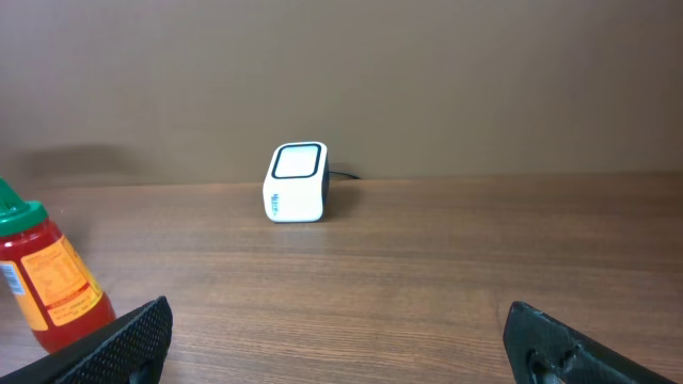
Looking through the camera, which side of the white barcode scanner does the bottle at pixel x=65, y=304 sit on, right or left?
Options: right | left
left
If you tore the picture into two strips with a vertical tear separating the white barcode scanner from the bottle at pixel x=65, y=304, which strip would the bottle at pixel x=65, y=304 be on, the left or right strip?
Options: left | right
left
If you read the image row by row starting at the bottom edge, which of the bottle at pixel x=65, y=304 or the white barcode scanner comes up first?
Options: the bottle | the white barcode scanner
the bottle
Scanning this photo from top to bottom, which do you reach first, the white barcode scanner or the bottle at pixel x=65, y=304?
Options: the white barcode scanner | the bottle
the white barcode scanner
